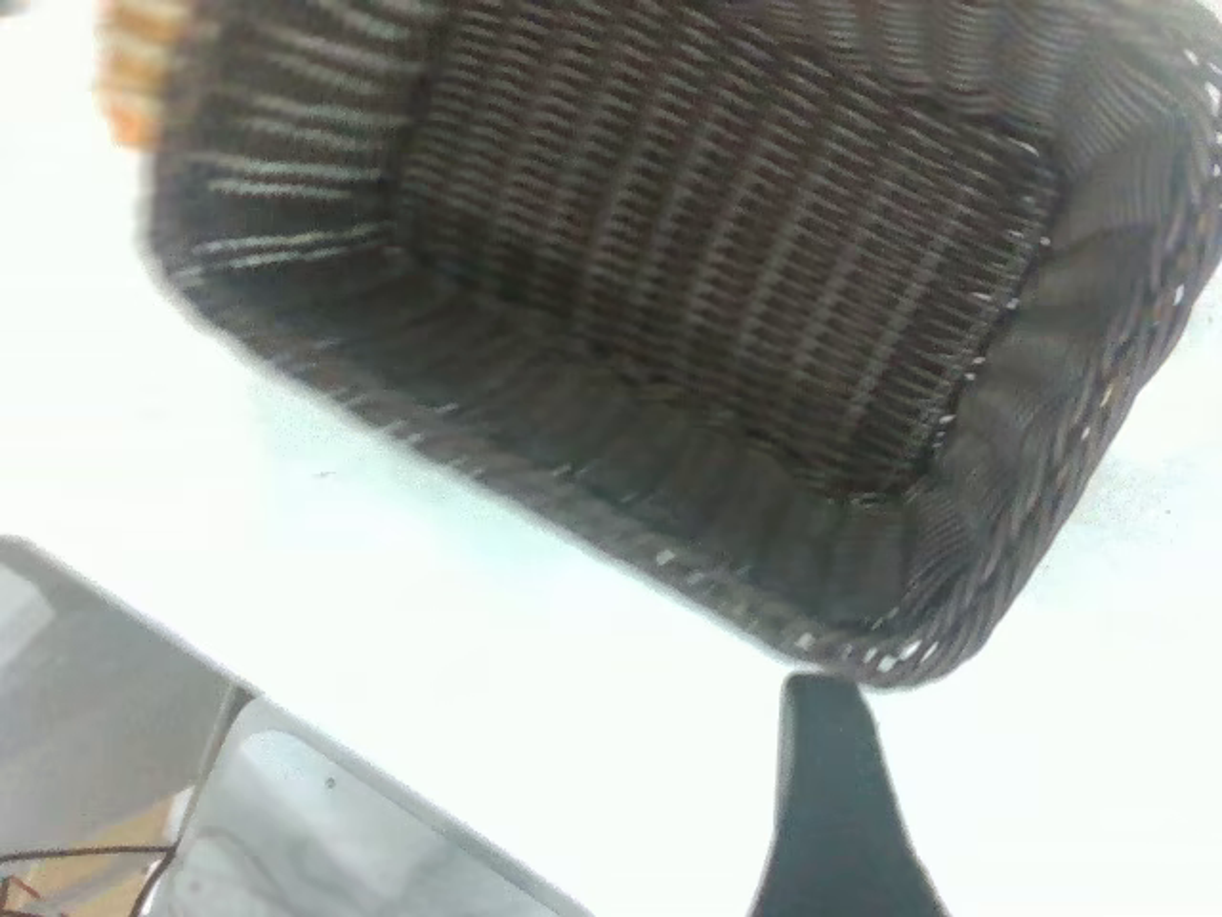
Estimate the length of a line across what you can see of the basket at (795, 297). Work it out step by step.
Physical size ≈ 26.8 cm
Opposite edges: (241, 342), (1173, 342)
Size in pixels = 1173 - 241 = 932 px
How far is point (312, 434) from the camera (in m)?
0.498
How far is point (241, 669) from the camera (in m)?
0.525
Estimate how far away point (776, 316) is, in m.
0.413
